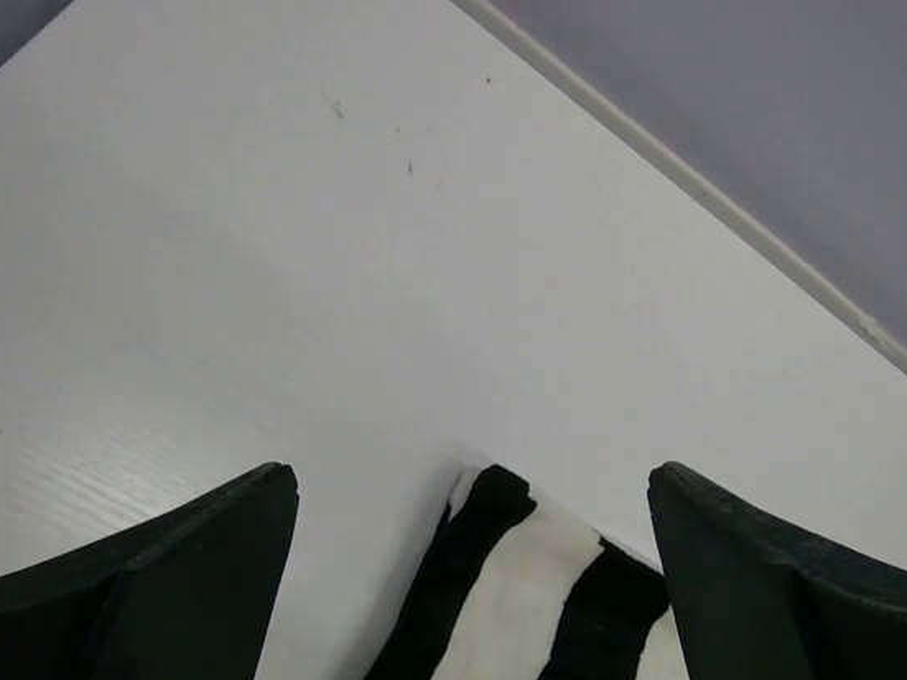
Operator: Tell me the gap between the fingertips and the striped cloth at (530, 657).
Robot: roughly 0.228m
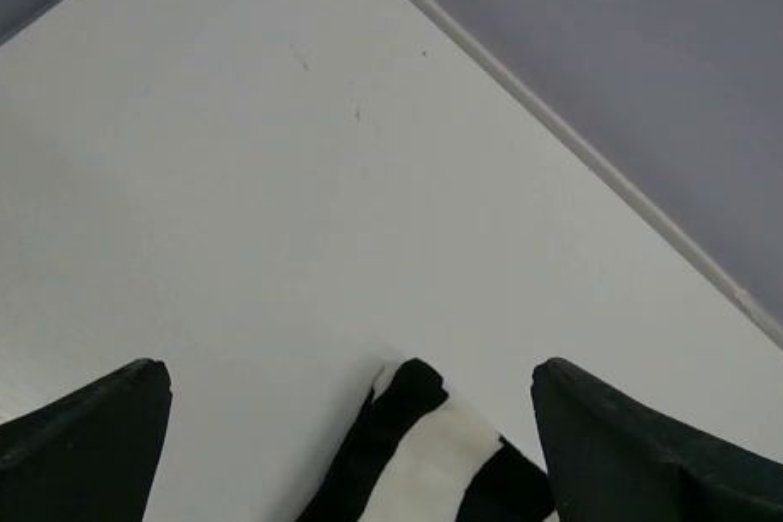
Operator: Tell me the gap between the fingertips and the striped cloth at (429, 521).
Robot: roughly 0.276m
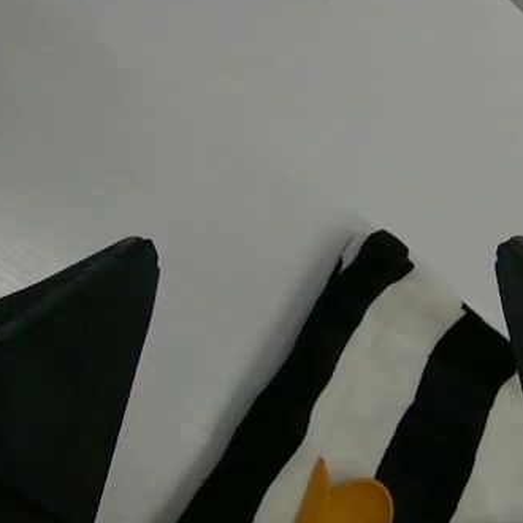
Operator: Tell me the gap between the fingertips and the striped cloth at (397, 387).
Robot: roughly 0.267m
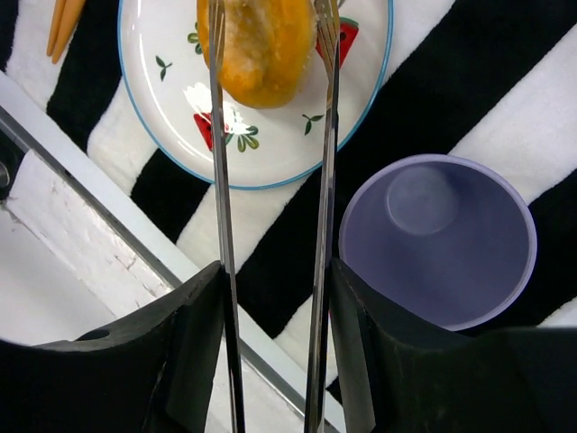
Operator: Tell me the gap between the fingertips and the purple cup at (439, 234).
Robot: roughly 0.134m
